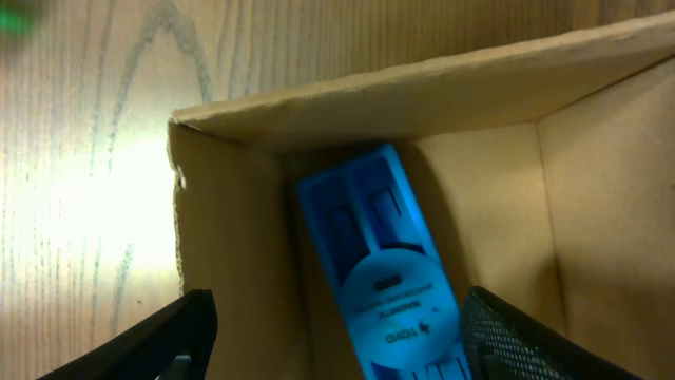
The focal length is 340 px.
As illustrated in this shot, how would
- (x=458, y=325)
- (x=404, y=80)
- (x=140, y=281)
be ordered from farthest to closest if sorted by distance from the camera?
(x=140, y=281) > (x=458, y=325) > (x=404, y=80)

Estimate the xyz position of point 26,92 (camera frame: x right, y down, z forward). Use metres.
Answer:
(-0.203, -0.063, 0.223)

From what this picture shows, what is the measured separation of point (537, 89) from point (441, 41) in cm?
8.8

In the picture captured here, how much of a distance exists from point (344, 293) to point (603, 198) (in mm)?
112

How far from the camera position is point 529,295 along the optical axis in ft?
0.564

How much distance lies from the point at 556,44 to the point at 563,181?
0.102 m

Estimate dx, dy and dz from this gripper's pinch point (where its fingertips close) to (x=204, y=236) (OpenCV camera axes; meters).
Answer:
(-0.039, -0.020, 0.008)

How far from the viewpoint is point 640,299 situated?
0.112m

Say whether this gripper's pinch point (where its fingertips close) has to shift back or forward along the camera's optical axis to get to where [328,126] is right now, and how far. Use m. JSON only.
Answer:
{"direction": "forward", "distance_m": 0.024}

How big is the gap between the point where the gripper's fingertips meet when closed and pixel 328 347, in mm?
109

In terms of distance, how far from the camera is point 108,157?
21.3cm

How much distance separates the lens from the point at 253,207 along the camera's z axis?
0.145m

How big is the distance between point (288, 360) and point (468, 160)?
13.2 centimetres

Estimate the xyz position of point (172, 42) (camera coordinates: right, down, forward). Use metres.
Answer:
(-0.098, -0.088, 0.205)

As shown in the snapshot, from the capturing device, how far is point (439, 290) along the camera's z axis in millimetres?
157

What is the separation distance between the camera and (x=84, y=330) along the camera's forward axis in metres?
0.216

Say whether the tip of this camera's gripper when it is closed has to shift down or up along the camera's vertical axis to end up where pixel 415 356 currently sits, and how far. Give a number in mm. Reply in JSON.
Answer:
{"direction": "down", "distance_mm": 43}

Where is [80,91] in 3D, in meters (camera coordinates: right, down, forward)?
(-0.162, -0.062, 0.216)

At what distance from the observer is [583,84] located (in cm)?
10.6

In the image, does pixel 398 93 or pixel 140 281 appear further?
pixel 140 281

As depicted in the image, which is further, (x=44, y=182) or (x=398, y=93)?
(x=44, y=182)

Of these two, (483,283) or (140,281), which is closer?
(483,283)

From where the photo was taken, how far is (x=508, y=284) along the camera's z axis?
17.4 centimetres

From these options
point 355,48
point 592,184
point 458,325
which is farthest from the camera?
point 355,48

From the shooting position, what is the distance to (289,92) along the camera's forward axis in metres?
0.081

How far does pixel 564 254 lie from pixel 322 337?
130mm

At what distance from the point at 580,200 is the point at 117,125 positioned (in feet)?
0.825
